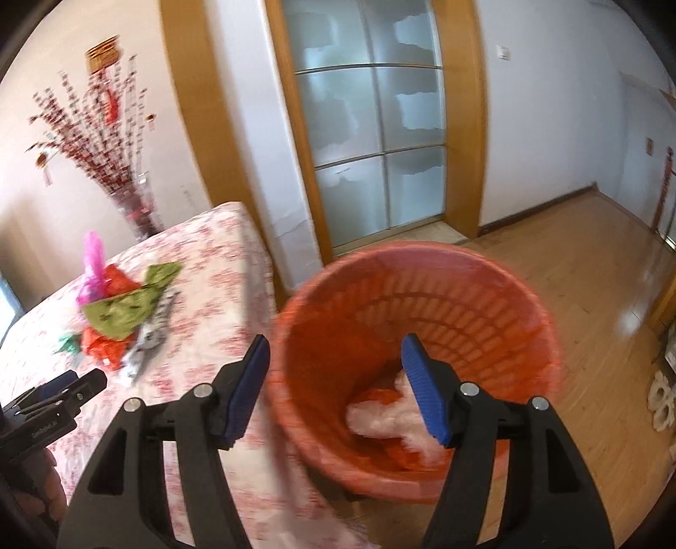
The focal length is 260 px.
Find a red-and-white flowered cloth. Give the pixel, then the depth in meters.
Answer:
(203,295), 0.297 meters

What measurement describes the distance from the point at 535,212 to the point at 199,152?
2392 millimetres

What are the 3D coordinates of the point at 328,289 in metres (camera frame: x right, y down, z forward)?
(-0.010, 0.015, 0.301)

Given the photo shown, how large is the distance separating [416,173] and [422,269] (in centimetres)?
136.5

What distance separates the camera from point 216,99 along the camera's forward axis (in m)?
0.664

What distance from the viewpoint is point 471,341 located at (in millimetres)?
335

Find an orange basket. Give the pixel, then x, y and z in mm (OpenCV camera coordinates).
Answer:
(423,304), at (126, 41, 361)

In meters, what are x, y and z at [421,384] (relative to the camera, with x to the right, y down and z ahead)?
(0.032, 0.040, 0.087)

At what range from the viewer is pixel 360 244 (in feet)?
5.309

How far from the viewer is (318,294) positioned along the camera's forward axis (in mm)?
291

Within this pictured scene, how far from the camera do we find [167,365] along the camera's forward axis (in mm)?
217

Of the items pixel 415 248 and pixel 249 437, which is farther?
pixel 415 248

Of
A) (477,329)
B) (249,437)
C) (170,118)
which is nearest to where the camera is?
(249,437)

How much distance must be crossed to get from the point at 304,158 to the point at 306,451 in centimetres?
94.8

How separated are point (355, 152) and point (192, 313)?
1.257 meters

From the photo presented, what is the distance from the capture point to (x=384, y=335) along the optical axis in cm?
39.8

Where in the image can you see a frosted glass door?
(372,126)

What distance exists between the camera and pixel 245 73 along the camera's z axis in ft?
2.150

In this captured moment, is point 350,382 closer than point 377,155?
Yes

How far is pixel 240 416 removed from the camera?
7.1cm
